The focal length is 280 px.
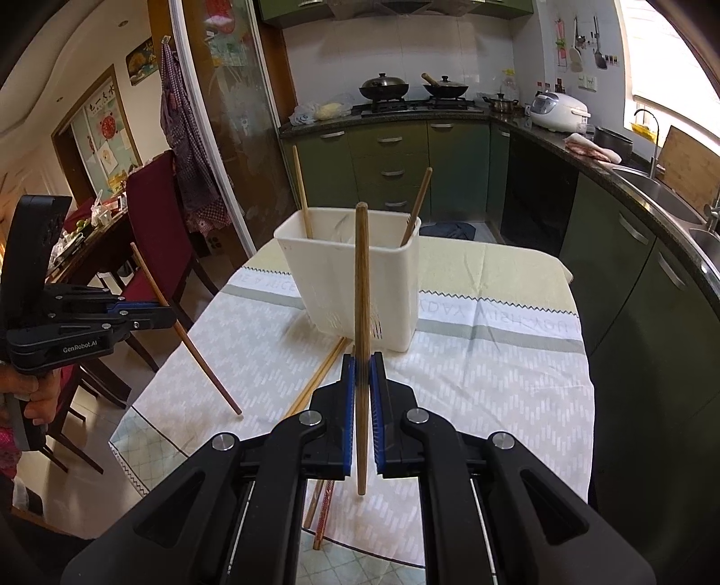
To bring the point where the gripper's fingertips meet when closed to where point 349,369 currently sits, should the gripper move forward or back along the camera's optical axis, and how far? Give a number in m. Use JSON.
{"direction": "back", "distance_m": 0.020}

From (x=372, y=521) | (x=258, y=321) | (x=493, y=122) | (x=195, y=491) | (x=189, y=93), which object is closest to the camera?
(x=195, y=491)

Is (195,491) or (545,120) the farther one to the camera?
(545,120)

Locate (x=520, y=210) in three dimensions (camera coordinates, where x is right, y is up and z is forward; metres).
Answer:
(0.826, 0.440, 1.184)

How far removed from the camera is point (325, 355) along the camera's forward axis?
347 mm

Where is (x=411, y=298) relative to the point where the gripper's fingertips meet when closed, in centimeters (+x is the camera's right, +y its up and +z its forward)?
(5.3, 3.6, 14.6)

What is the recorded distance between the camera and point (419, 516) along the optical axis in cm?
19.3

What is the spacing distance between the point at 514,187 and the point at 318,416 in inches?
59.74

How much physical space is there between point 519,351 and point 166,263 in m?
1.26

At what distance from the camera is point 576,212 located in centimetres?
71.0

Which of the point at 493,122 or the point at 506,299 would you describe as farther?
the point at 493,122

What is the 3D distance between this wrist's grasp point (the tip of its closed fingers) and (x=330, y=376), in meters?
0.21

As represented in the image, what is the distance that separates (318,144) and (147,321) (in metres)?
1.61

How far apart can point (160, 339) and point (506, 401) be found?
1888 mm

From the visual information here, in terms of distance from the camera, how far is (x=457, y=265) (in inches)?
16.96

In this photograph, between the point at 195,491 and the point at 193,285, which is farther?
the point at 193,285

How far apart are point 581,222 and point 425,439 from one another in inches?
39.96

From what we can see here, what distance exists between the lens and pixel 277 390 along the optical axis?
31.9cm

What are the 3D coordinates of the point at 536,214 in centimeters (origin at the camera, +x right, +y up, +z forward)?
(81.1, 37.5, 102.6)

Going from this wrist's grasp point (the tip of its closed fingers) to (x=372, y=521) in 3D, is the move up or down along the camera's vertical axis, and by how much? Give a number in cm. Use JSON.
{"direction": "down", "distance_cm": 17.3}

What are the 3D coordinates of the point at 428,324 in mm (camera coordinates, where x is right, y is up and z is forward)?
(93, -35, 357)

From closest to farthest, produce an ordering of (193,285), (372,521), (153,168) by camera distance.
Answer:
1. (372,521)
2. (153,168)
3. (193,285)

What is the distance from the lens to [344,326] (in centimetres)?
34.0

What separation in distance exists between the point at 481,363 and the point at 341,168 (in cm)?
157.5

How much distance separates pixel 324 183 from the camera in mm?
1671

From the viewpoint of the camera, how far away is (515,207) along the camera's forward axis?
4.053ft

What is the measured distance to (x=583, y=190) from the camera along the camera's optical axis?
0.64m
